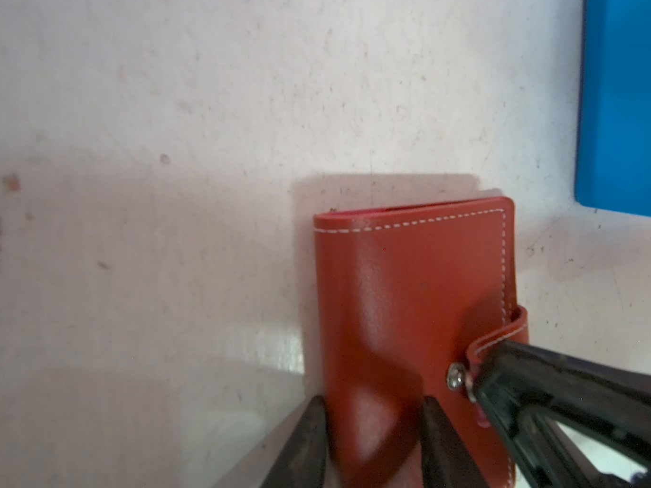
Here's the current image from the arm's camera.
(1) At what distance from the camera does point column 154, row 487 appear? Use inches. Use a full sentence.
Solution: Along the camera's viewing axis, point column 154, row 487 is 3.4 in out.
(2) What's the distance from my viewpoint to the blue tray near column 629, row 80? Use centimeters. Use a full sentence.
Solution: Relative to the camera, the blue tray near column 629, row 80 sits at a depth of 10.8 cm.
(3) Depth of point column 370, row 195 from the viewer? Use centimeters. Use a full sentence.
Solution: Along the camera's viewing axis, point column 370, row 195 is 9.7 cm out.
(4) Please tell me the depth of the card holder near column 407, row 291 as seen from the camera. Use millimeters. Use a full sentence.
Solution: From the viewpoint of this photo, the card holder near column 407, row 291 is 85 mm away.
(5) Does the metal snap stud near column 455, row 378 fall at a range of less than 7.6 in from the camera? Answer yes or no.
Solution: yes
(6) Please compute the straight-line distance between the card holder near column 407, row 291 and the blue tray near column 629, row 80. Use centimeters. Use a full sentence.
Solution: As the crow flies, the card holder near column 407, row 291 to the blue tray near column 629, row 80 is 12.4 cm.
